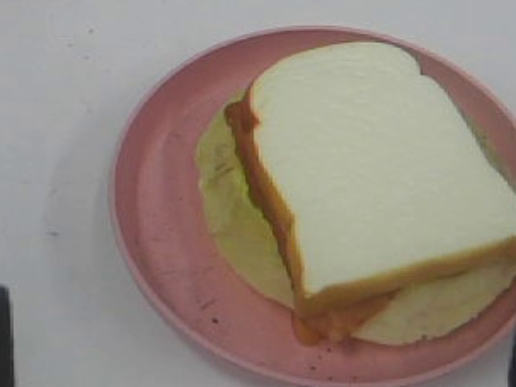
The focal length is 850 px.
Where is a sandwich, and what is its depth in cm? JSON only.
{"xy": [360, 207], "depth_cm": 36.7}
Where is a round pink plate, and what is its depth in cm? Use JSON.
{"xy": [179, 268], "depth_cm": 39.7}
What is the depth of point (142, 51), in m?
0.497
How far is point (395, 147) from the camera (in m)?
0.389
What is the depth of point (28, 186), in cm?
43.3
